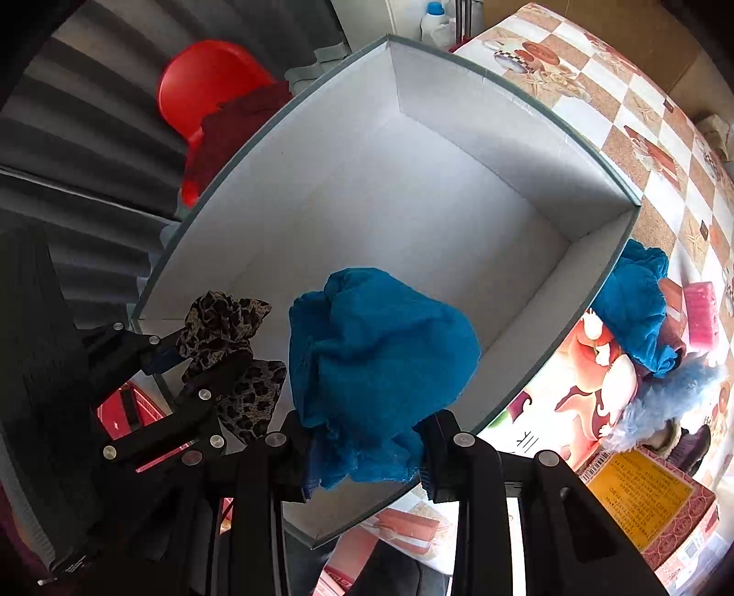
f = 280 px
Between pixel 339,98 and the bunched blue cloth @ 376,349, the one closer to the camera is the bunched blue cloth @ 376,349.
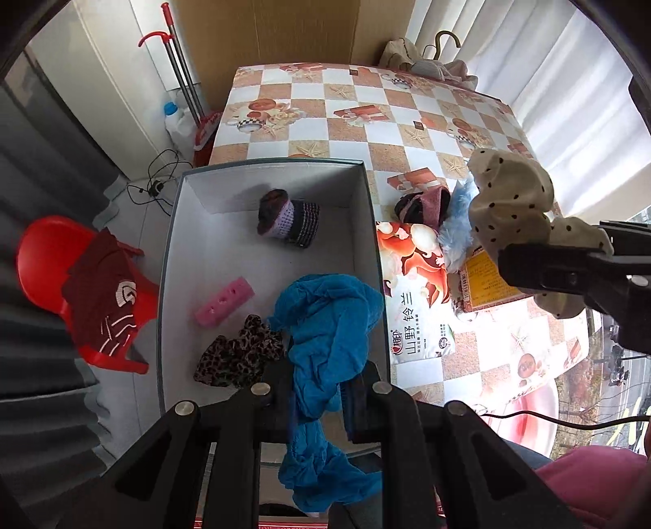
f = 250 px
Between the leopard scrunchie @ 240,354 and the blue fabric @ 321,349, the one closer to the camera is the blue fabric.
